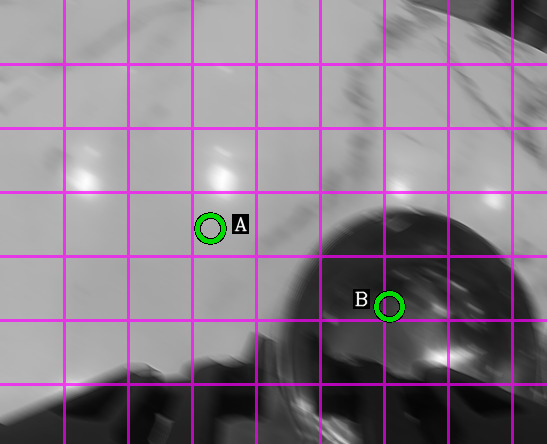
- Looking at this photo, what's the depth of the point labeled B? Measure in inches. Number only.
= 7.0
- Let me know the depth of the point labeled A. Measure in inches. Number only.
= 8.3
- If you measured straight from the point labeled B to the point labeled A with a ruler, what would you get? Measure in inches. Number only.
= 4.1
